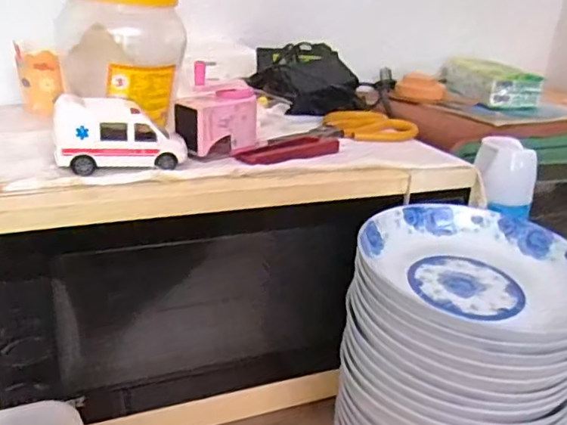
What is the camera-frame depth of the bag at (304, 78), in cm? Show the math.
Edges: (249, 86), (354, 73)
Actual span parallel to the image plane ≈ 13.3 cm
Span in pixels = √((354 - 249)² + (86 - 73)²) = 106 px
Focal length ≈ 580 px
Depth = focal length · actual span / span in pixels = 580 · 13.3 / 106 = 72.8 cm
